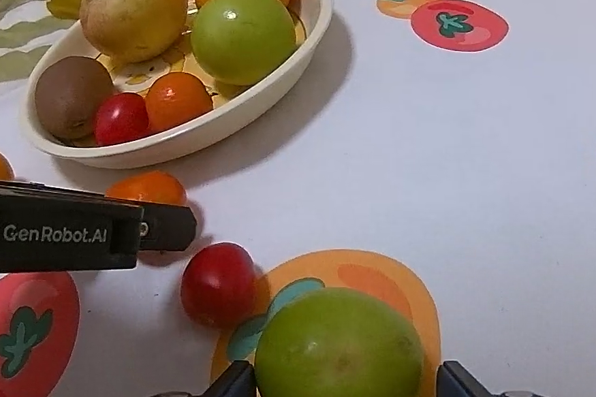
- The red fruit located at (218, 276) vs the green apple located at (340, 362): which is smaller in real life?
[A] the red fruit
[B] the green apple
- A
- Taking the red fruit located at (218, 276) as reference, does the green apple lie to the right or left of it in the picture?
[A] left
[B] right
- B
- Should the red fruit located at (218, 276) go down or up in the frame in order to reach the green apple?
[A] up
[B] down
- B
